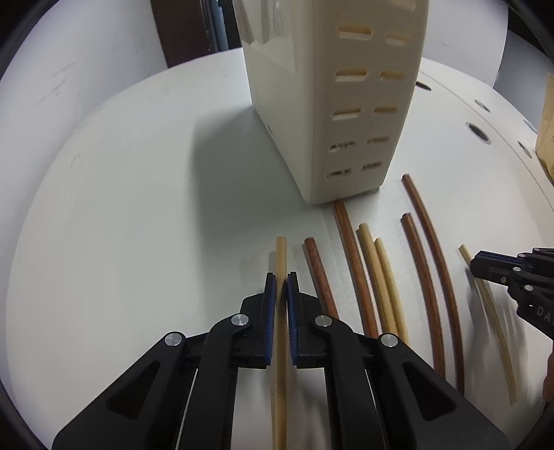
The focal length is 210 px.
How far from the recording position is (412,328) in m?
0.113

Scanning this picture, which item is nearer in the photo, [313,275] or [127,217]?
[313,275]

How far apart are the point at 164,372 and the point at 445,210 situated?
0.230m

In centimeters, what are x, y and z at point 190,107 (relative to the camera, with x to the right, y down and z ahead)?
(-15.1, -19.9, 28.5)

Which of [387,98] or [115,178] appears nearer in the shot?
[387,98]

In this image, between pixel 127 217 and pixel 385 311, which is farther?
pixel 127 217

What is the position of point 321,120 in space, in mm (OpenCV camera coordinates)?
(21, -56, 99)

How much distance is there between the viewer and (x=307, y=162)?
13.1 centimetres

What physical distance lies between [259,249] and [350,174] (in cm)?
8.4

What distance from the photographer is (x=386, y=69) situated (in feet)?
0.248

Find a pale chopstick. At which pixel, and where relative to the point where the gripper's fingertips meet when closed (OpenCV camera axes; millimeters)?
(280, 256), offset (0, -16, 9)

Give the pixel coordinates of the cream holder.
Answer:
(346,104)

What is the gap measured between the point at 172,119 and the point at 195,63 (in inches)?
17.31

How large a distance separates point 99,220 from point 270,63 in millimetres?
235

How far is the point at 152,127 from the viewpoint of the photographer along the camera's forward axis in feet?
0.877

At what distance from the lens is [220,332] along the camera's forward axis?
0.225 feet

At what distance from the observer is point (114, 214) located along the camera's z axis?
178 mm

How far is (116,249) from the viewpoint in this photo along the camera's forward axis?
0.156 metres

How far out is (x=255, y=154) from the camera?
204 millimetres
